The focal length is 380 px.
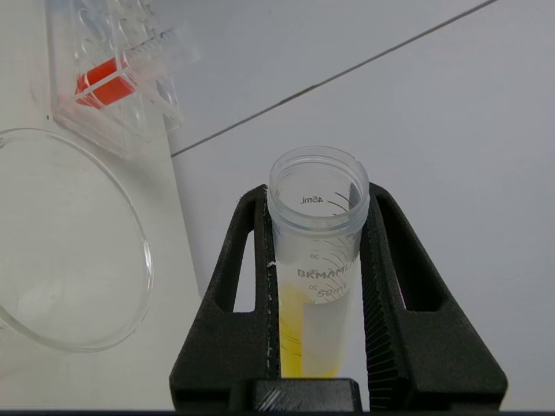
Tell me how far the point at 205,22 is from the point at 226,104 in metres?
0.144

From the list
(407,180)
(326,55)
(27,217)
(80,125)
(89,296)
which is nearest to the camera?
(27,217)

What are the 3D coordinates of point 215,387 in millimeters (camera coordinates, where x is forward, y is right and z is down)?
(67, -11, 32)

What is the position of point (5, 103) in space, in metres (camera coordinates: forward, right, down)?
(0.261, -0.187, -0.072)

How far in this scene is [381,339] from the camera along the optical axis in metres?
0.080

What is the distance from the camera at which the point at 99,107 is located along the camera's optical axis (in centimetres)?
30.9

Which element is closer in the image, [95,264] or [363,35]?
[95,264]

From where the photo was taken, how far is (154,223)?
378 mm

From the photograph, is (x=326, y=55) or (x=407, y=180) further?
(x=326, y=55)

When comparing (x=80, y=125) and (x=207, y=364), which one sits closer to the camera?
(x=207, y=364)

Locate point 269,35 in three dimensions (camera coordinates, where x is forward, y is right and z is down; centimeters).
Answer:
(48.4, -1.1, -22.1)

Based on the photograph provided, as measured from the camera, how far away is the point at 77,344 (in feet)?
0.773

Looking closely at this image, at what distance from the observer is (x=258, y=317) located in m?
0.081

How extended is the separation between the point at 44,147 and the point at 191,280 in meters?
0.190

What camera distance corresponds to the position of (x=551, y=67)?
35.7 cm

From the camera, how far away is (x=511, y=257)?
325 millimetres

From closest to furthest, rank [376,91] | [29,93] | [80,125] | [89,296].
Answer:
1. [89,296]
2. [29,93]
3. [80,125]
4. [376,91]

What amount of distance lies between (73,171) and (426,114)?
33.4cm

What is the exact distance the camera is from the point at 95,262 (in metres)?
0.279

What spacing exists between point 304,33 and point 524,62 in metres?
0.244

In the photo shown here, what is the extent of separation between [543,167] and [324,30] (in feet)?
0.931

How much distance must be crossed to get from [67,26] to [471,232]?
0.423 m

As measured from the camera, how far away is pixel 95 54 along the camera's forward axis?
1.215 feet
